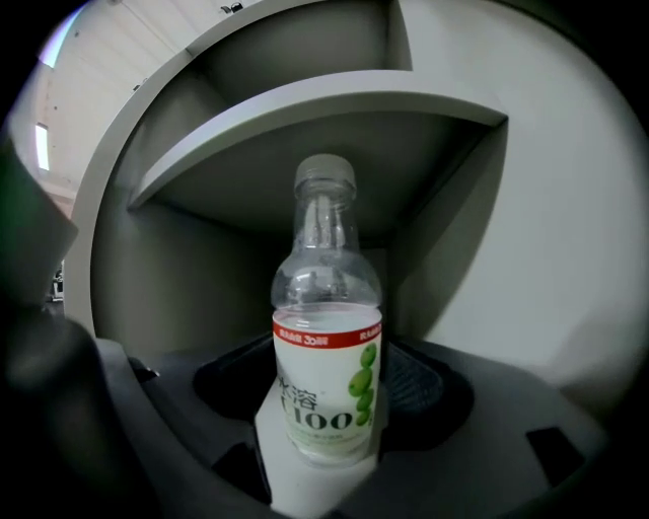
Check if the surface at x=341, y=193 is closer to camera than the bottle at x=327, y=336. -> no
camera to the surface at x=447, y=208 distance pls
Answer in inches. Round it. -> 4 inches
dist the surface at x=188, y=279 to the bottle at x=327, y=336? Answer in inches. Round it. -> 8 inches
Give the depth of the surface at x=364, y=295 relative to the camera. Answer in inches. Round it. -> 3 inches
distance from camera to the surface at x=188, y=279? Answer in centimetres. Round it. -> 15 centimetres
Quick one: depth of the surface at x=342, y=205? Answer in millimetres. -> 84 millimetres
